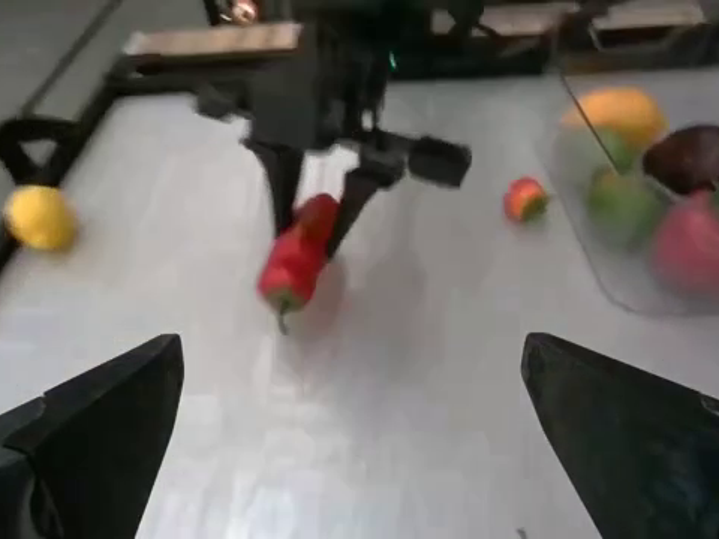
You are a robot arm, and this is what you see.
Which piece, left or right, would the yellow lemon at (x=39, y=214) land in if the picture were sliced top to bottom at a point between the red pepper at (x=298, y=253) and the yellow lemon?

left

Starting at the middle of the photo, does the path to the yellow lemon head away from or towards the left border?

towards

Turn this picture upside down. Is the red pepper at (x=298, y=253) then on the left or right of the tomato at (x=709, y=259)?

right

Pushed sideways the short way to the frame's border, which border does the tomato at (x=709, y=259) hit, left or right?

right

